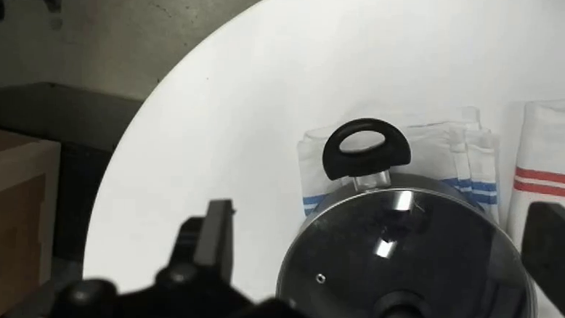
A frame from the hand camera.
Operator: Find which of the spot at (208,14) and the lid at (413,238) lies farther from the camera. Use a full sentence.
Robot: From the camera's viewpoint, the farther of the spot at (208,14) and the lid at (413,238) is the spot at (208,14).
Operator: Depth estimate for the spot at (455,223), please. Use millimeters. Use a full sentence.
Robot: Along the camera's viewing axis, the spot at (455,223) is 523 millimeters out.
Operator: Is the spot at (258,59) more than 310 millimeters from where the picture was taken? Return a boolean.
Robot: True
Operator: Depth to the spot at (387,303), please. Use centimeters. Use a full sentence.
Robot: The z-distance from the camera to the spot at (387,303) is 50.9 centimeters.
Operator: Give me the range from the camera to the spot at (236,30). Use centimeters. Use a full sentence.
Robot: From where the picture was taken, the spot at (236,30) is about 61.1 centimeters away.
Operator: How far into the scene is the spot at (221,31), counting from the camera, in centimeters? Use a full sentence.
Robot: Looking through the camera, the spot at (221,31) is about 61.4 centimeters away.
